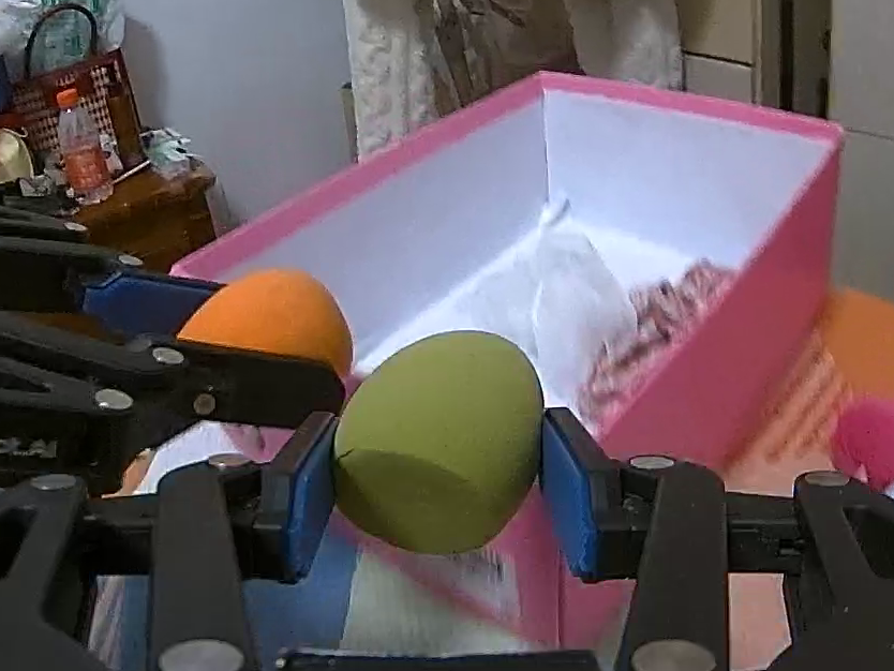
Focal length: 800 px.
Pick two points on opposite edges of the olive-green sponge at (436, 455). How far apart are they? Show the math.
Real size ≈ 4.1 cm
Endpoints: (430, 553), (445, 334)
Size in pixels = √((445 - 430)² + (553 - 334)²) = 220 px
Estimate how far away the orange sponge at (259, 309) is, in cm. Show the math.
Real size ≈ 3.7 cm
Endpoints: (210, 298), (349, 330)
Size in pixels = √((349 - 210)² + (330 - 298)²) = 143 px
Depth = focal length · real size / size in pixels = 800 · 3.7 / 143 = 20.7 cm
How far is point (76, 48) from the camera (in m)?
1.243
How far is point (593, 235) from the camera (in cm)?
52.8
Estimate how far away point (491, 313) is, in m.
0.456
